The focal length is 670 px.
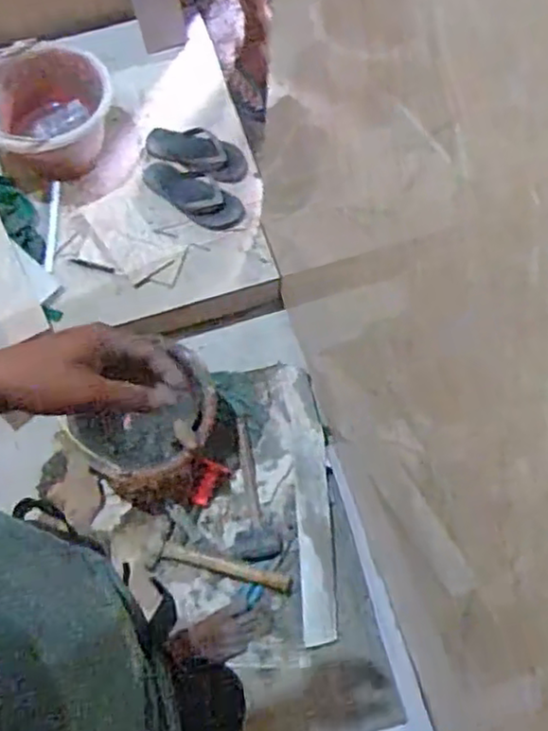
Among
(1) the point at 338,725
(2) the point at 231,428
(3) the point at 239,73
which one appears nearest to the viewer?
(1) the point at 338,725

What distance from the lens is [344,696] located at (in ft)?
4.284

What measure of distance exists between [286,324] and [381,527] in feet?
1.636

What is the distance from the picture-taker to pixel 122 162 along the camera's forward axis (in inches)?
61.15

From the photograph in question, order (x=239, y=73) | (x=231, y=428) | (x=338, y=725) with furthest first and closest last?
(x=239, y=73) → (x=231, y=428) → (x=338, y=725)

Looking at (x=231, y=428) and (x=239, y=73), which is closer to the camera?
(x=231, y=428)

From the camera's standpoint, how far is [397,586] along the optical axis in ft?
4.628

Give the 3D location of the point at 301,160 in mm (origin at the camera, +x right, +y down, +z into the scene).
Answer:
(68, -507, 1637)

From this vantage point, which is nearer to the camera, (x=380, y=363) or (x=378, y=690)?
(x=378, y=690)

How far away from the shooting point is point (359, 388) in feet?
4.994

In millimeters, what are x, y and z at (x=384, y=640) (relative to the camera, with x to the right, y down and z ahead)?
(217, 539, 1325)

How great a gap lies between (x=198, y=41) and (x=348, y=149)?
497 millimetres

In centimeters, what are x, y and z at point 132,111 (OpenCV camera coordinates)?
(-35.2, -63.2, 163.4)

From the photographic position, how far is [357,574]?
1.366m

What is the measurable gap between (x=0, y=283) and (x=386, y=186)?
0.892 meters

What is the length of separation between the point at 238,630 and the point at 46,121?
119.0cm

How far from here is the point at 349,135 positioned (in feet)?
5.105

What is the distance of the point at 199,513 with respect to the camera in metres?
1.419

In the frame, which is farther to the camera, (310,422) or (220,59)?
(220,59)

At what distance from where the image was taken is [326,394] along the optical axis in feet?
5.026

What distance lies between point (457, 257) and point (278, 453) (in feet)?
1.894

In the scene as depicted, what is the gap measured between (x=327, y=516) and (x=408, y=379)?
35.5 cm

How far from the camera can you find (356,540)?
1.387 m
